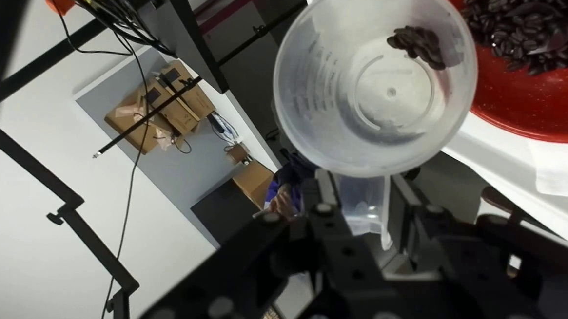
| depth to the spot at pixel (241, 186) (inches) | 79.3 |
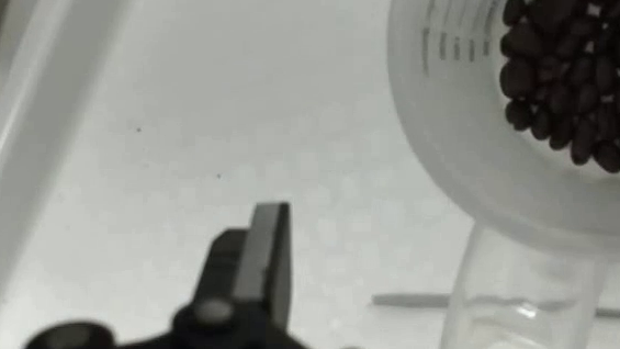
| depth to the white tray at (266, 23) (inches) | 10.4 |
